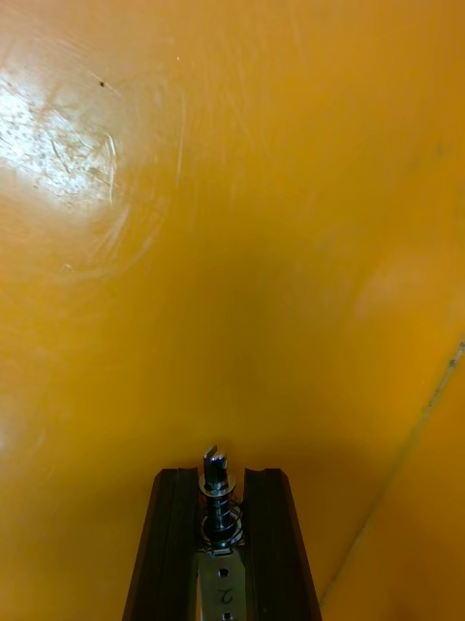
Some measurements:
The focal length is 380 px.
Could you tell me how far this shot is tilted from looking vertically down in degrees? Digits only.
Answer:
20
